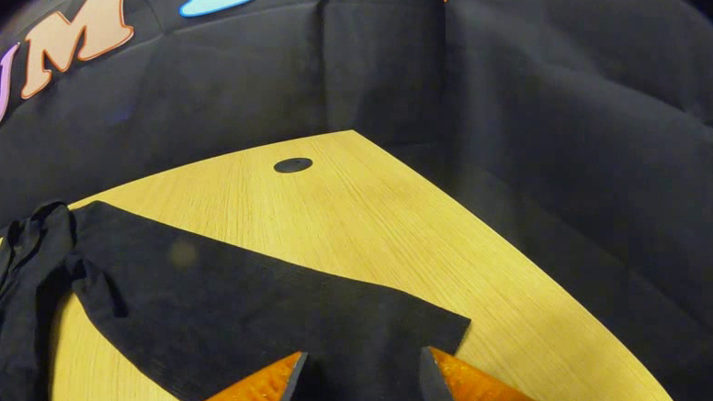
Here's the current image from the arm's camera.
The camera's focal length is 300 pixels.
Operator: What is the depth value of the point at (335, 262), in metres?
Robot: It's about 0.232 metres away.
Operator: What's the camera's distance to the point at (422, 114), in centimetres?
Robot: Around 68.6 centimetres.
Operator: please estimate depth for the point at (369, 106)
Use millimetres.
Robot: Somewhere near 631 millimetres.
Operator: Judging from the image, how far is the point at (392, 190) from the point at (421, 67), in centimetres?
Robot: About 45.9 centimetres, straight-line.
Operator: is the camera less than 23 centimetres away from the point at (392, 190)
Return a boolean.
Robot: False
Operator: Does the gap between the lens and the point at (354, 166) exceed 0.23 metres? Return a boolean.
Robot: True
